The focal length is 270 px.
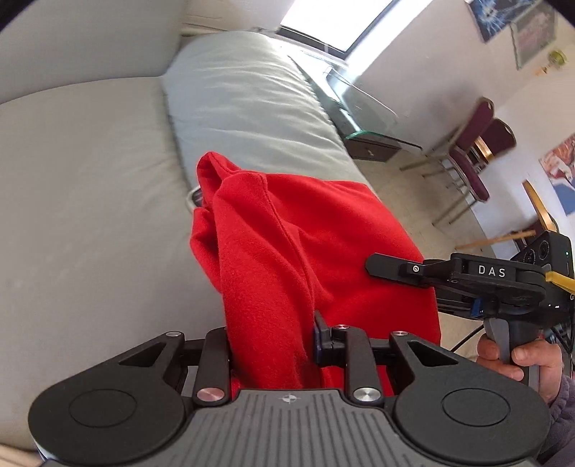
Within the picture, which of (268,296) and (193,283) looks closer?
(268,296)

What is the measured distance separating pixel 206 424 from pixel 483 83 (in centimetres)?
244.3

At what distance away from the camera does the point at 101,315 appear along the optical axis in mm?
214

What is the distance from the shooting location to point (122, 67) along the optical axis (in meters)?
0.374

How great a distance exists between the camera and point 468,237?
1.927 m

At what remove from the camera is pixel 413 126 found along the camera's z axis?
1.651m

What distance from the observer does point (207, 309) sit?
0.281 meters

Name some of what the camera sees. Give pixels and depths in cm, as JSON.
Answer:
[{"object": "grey sofa", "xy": [83, 172], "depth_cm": 27.3}]

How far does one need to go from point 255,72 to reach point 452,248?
1723 millimetres

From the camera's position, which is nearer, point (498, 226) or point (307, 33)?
point (307, 33)

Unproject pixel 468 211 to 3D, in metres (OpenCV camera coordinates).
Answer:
(1.846, -0.429, 2.306)

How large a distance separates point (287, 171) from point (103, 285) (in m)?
0.288

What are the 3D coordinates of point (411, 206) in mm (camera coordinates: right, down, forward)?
(749, -285, 1524)

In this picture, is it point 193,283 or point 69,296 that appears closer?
point 69,296

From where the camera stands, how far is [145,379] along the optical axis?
61 mm

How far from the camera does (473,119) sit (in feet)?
4.008

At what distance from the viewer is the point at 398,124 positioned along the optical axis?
0.877 metres

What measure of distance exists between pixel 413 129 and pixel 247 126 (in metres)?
1.785
